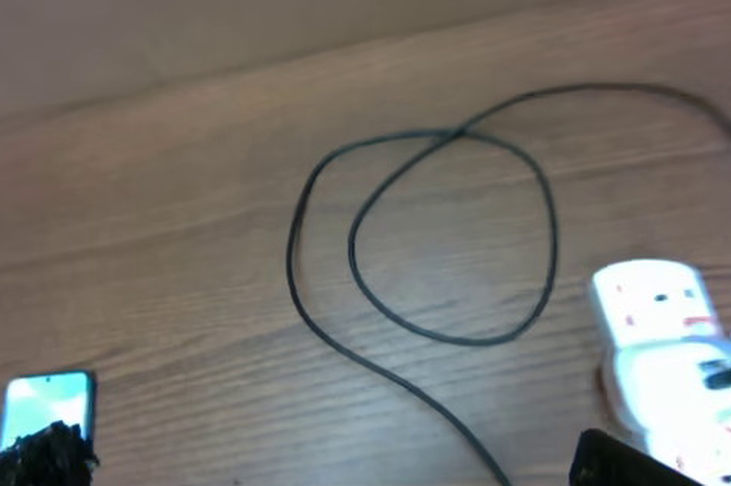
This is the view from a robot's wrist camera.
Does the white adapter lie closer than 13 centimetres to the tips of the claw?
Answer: no
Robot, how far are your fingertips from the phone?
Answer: approx 37.5 centimetres
